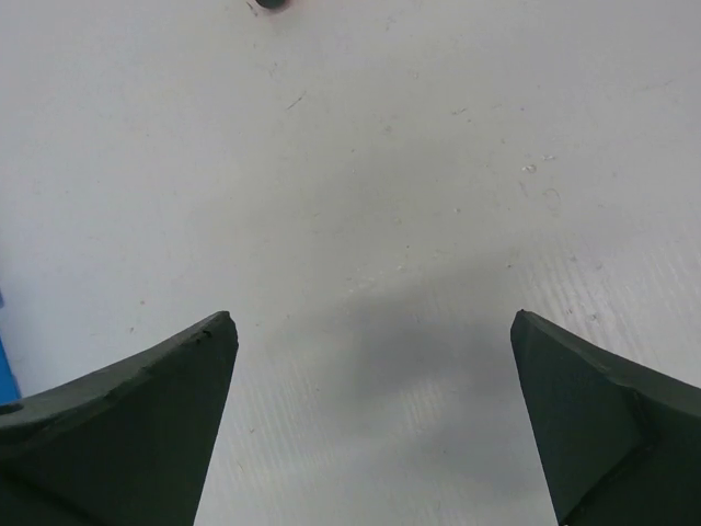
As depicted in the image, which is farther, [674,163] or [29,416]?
[674,163]

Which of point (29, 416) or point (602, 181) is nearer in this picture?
point (29, 416)

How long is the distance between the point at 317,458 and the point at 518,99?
0.207m

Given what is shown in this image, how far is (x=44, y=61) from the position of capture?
1.068 ft

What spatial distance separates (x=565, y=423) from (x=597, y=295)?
0.123 metres

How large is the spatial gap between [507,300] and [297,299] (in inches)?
4.23

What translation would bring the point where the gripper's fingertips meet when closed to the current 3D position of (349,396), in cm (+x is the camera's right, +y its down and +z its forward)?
(-0.8, 4.8, 8.8)

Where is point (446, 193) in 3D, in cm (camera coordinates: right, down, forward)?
(4.8, -3.5, 23.6)

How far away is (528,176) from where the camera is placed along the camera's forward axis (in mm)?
225

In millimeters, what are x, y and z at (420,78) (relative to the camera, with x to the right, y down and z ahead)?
(37, -97, 248)

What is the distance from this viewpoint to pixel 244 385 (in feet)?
0.836

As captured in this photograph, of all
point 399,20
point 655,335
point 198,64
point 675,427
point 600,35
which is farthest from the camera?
point 198,64

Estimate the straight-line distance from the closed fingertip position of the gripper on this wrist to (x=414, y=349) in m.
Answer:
0.088

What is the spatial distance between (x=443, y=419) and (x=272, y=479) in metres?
0.095

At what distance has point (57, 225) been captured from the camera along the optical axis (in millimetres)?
304

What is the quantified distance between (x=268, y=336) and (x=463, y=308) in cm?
10.3

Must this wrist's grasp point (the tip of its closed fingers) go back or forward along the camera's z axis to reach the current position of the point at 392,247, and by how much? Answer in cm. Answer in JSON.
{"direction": "forward", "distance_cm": 9.2}

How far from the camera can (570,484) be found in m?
0.104

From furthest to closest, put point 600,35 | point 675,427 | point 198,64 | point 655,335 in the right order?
point 198,64, point 600,35, point 655,335, point 675,427

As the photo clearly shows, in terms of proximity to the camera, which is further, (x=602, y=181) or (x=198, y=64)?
(x=198, y=64)

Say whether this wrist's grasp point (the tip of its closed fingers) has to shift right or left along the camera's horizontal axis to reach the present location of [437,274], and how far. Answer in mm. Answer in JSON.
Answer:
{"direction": "right", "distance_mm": 35}

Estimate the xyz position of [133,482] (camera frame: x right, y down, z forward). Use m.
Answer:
(-0.040, 0.041, 0.090)

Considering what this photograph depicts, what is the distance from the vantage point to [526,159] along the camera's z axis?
8.92 inches

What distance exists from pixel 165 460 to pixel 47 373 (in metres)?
0.237

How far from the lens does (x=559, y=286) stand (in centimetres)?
21.5

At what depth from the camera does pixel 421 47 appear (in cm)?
25.0

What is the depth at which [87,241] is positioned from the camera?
0.296m
